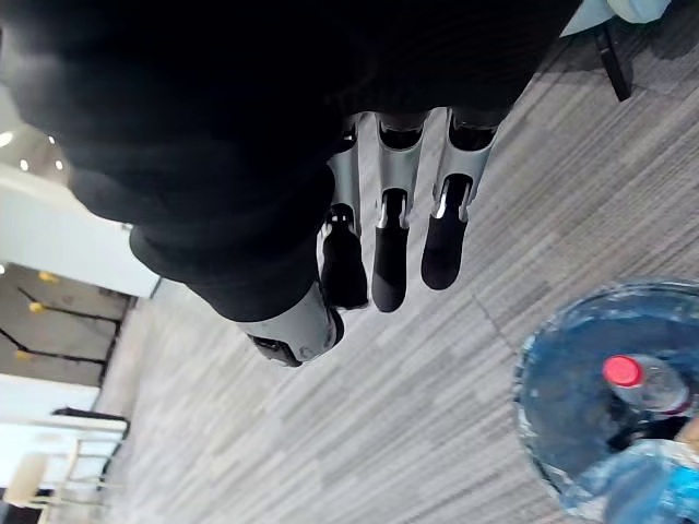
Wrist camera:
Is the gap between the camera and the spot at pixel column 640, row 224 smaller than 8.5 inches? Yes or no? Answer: No
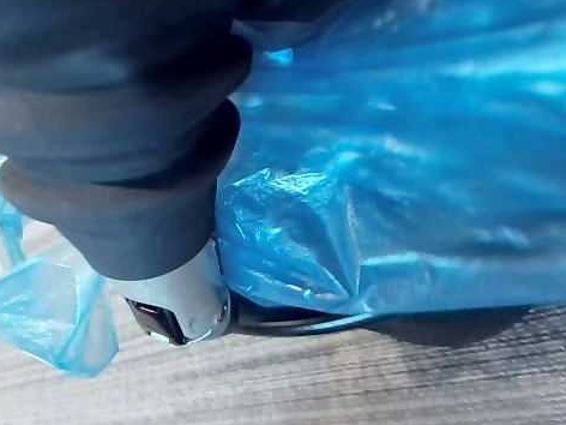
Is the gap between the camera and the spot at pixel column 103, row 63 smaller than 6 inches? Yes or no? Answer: Yes
